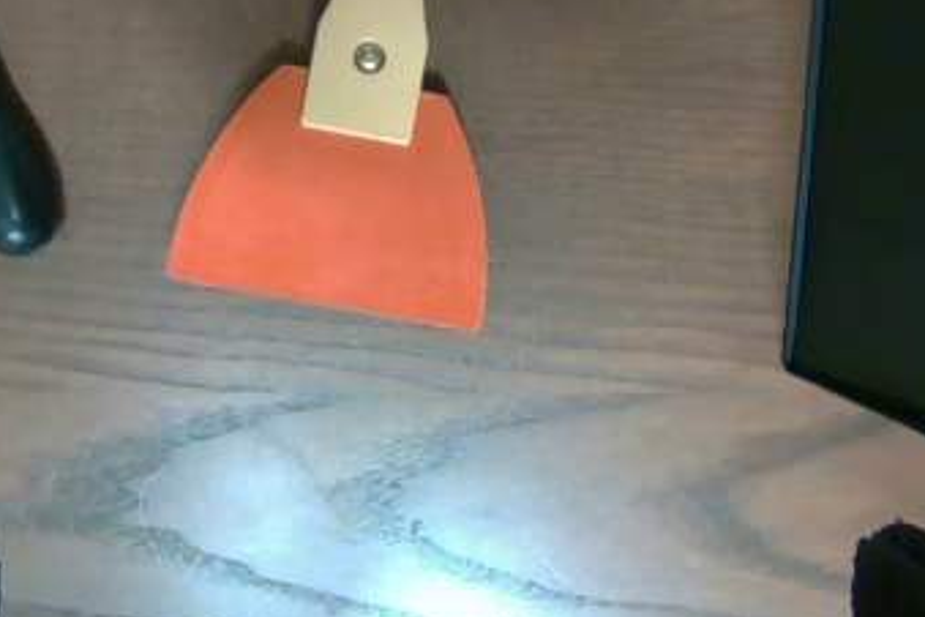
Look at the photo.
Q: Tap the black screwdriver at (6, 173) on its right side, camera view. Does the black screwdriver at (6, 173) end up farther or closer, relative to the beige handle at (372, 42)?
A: farther
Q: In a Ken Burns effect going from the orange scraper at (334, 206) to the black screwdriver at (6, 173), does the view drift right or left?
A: left
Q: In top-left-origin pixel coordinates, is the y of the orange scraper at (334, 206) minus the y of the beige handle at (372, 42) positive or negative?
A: positive
